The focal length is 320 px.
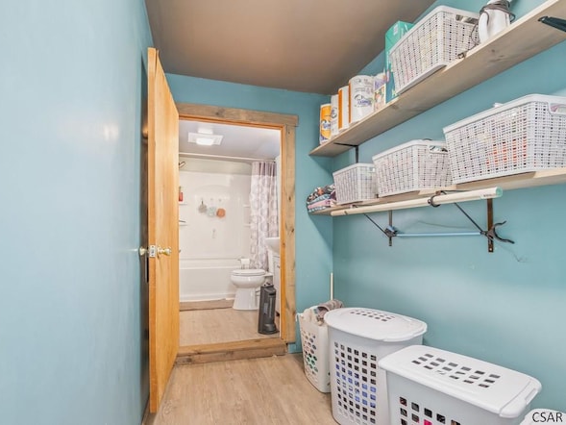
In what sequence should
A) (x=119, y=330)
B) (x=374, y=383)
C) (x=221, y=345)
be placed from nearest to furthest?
(x=119, y=330) < (x=374, y=383) < (x=221, y=345)

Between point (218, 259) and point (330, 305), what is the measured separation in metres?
2.91

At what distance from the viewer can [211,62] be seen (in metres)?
2.38

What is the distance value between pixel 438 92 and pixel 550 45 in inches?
17.6

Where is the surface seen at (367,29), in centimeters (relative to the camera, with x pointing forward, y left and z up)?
(198, -53, 115)

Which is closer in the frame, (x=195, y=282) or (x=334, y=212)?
(x=334, y=212)

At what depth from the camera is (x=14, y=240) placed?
0.51 m

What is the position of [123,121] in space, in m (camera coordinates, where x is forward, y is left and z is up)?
(1.29, 0.64, 0.37)

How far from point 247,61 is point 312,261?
5.63 feet

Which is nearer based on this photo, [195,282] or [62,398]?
[62,398]

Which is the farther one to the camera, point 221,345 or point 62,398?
point 221,345

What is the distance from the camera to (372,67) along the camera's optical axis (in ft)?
7.72

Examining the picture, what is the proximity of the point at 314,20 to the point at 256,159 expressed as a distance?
10.3ft

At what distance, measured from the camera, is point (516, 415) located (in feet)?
3.01

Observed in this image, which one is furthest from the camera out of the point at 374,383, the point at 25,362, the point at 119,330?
the point at 374,383

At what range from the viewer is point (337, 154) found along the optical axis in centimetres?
279

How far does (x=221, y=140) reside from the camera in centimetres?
411

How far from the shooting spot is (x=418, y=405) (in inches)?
45.2

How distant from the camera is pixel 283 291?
9.19ft

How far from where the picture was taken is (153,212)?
1.56 m

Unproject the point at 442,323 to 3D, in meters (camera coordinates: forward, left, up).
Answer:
(1.62, -0.82, -0.57)

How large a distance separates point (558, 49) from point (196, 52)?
205cm

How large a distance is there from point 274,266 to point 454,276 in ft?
9.26
